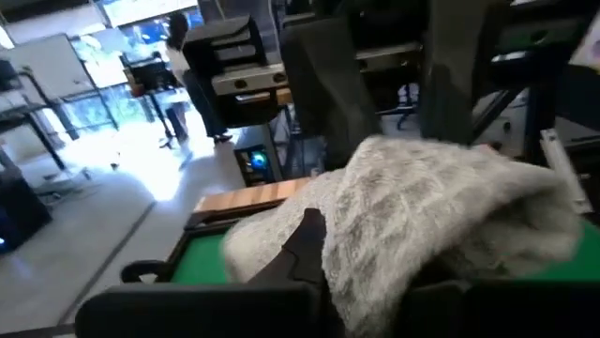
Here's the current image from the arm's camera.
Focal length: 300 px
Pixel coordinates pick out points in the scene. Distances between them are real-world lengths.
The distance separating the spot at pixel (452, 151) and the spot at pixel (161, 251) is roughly 2.33 m.
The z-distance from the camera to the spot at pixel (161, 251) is 2.10 m.
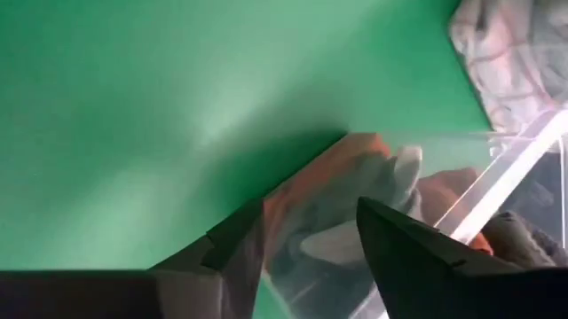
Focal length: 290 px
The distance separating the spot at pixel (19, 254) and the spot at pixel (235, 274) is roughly 0.12 m.
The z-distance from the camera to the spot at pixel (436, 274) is 0.06 m.
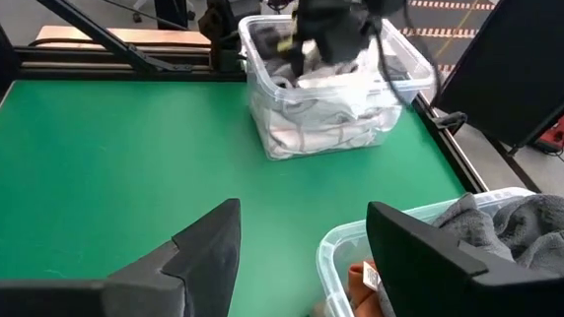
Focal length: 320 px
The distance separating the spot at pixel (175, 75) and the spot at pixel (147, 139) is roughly 0.15 m.
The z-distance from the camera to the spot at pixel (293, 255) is 0.40 m.
